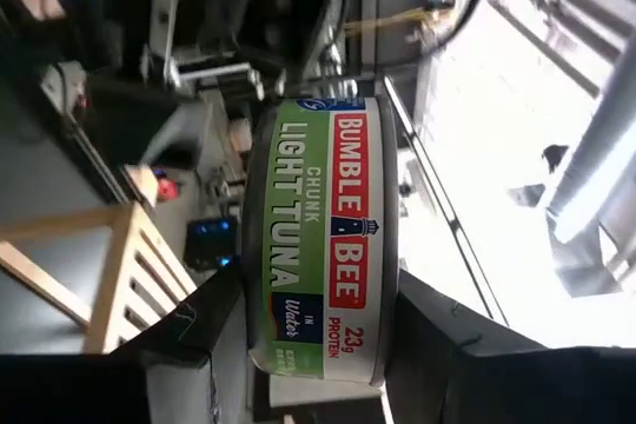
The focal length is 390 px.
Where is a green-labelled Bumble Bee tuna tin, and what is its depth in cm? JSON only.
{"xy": [319, 205], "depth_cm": 8.4}
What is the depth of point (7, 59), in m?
0.455
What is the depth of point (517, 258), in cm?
366.2
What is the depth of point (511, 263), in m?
3.709
